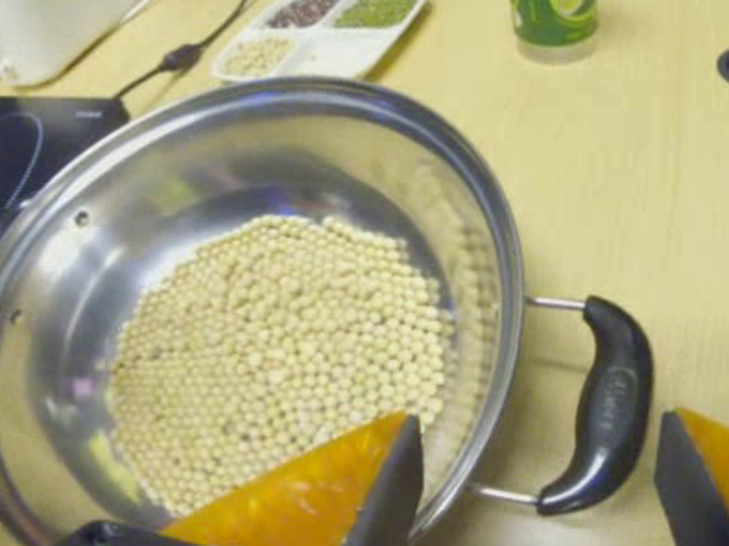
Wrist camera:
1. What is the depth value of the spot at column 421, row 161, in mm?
265 mm.
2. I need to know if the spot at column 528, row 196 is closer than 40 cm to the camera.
Yes.
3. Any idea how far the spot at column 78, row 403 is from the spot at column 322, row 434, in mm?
141 mm.
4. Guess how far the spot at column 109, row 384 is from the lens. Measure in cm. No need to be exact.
31 cm.
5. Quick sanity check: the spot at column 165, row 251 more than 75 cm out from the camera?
No.
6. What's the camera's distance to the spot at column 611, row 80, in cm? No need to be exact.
35 cm.
